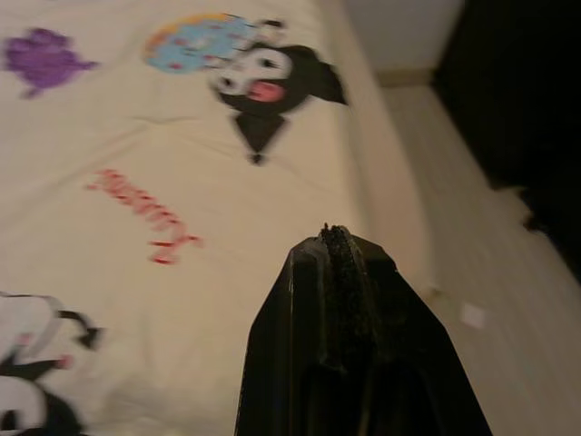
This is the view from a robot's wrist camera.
Measure the small white scrap at (x=472, y=316) to point (x=190, y=30), straight line. (in inches) Roughly is fine. Answer in JSON.
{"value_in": 32}
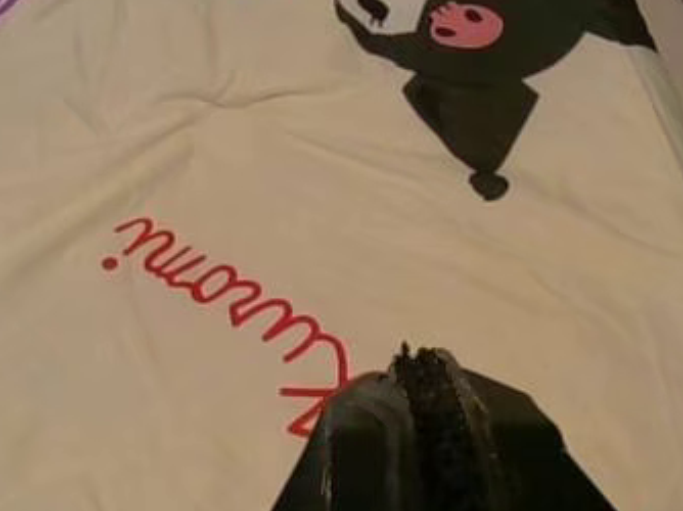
Measure the red lettering at (x=221, y=281) to point (x=344, y=62), straight line. (in inches) Roughly is fine. Answer in JSON.
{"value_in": 6}
